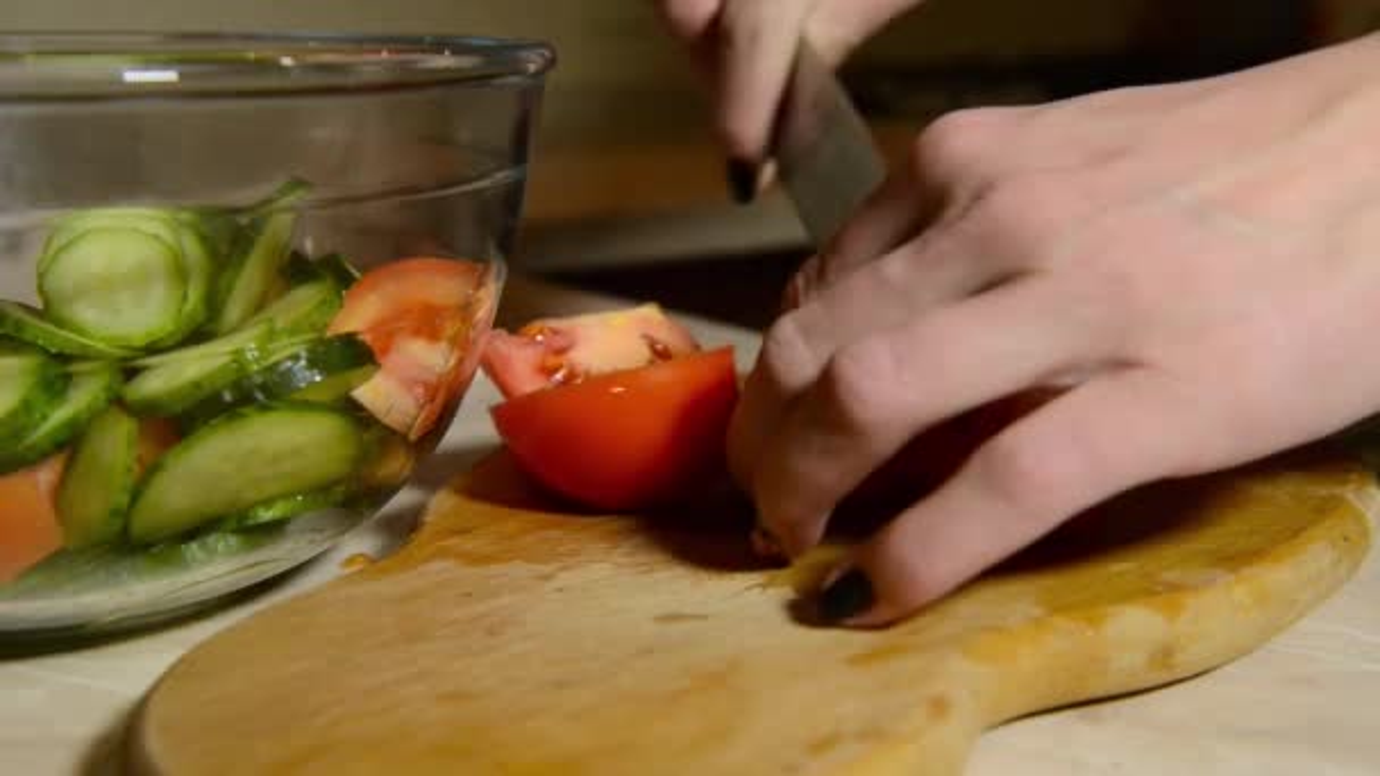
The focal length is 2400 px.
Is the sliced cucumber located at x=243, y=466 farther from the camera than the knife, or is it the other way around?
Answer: the knife
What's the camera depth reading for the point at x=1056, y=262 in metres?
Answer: about 0.461 meters
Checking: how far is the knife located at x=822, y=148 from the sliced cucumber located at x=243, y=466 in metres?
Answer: about 0.194 meters
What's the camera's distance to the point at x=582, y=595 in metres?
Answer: about 0.481 meters
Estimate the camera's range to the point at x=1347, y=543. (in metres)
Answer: about 0.500 meters
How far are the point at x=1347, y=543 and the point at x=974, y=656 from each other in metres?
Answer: about 0.104 meters
